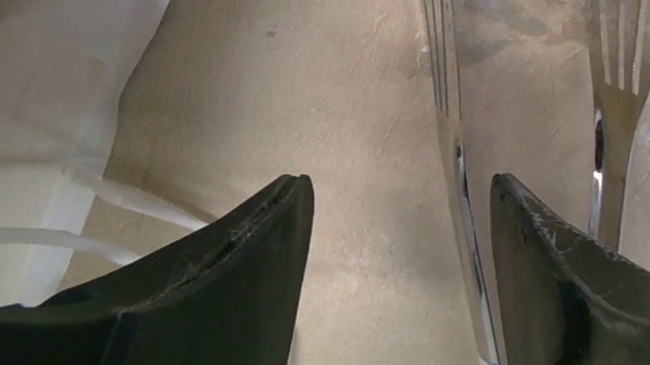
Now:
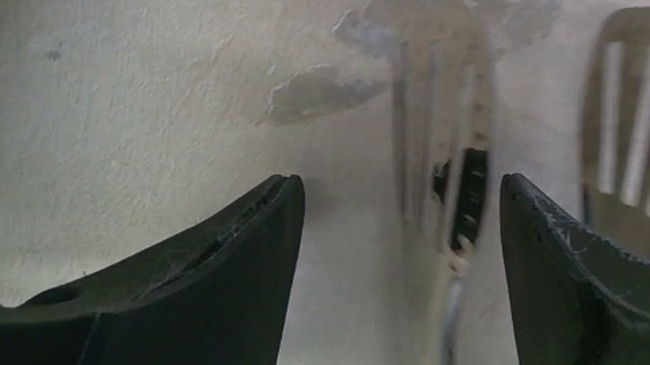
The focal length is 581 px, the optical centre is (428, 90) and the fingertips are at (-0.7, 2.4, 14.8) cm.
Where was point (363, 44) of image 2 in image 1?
[485, 12]
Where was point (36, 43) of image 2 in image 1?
[260, 26]
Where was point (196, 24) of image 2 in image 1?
[362, 5]
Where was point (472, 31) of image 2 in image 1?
out of view
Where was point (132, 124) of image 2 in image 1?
[322, 80]
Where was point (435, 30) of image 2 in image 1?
out of view
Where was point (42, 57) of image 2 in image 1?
[264, 35]
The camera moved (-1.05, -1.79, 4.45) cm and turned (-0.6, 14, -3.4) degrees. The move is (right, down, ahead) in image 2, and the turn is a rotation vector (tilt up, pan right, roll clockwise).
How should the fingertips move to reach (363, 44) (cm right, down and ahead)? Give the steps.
Match in image 1: (485, 12)
Lens distortion: small
Corrected for the turn = (485, 12) rotated by (0.6, -14, 3.4) degrees = (347, 5)
Disparity in y = 5 - 44 = -39 px
Pixels from centre = 5 - 90 = -85 px
Depth = (focal length * move down - pixels from centre * move ahead) / disparity = (581 * (-1.79) - (-85) * 4.45) / (-39) = (-1039.99 - (-378.25)) / (-39) = -661.74 / (-39) = 17.0 cm
Right of the camera = (x - centre x) * depth / focal length = (363 - 428) * 17.0 / 581 = -1.9 cm
Down from the camera = (y - centre y) * depth / focal length = (44 - 90) * 17.0 / 581 = -1.3 cm
From the fingertips = (right, down, depth) - fingertips = (-1.9, -1.3, 17.0) - (-0.7, 2.4, 14.8) = (-1.2, -3.7, 2.2) cm
Between the fingers? no
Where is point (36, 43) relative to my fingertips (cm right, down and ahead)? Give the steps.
Match in image 1: (260, 26)
Lens distortion: small
Corrected for the turn = (260, 26) rotated by (0.6, -14, 3.4) degrees = (96, -3)
Disparity in x = 96 - 36 = 60 px
Pixels from centre = 96 - 428 = -332 px
Depth = (focal length * move right - pixels from centre * move ahead) / disparity = (581 * (-1.05) - (-332) * 4.45) / 60 = (-610.05 - (-1477.4)) / 60 = 867.35 / 60 = 14.5 cm
Right of the camera = (x - centre x) * depth / focal length = (36 - 428) * 14.5 / 581 = -9.8 cm
Down from the camera = (y - centre y) * depth / focal length = (43 - 90) * 14.5 / 581 = -1.2 cm
From the fingertips = (right, down, depth) - fingertips = (-9.8, -1.2, 14.5) - (-0.7, 2.4, 14.8) = (-9.1, -3.6, -0.3) cm
Between the fingers? no
